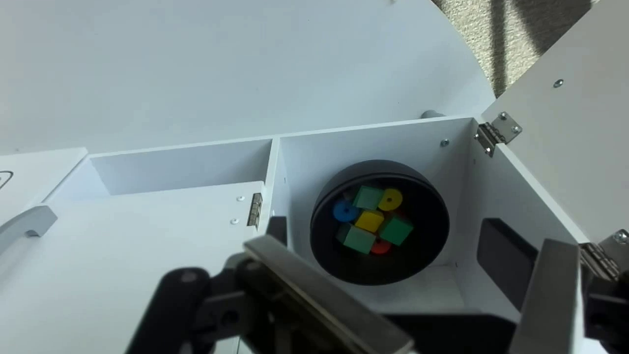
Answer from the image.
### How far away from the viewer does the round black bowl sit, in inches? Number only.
14.7

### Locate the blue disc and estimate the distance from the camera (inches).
(346, 210), 15.4 in

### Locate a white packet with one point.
not in the image

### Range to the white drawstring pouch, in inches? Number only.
no white drawstring pouch in this image

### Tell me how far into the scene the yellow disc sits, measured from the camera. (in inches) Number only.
15.1

